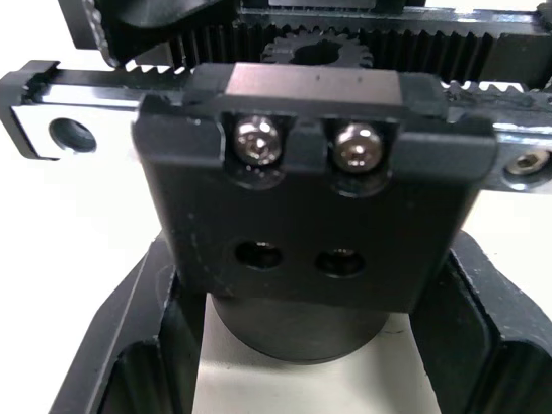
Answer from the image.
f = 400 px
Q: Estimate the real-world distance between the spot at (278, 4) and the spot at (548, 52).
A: 1.8 inches
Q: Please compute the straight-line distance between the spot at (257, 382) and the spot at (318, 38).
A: 2.7 inches
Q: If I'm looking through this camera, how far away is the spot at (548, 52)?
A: 2.6 inches
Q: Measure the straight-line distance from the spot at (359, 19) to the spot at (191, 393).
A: 2.7 inches
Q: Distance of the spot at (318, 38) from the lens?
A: 2.3 inches
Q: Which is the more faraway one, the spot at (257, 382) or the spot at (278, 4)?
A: the spot at (257, 382)
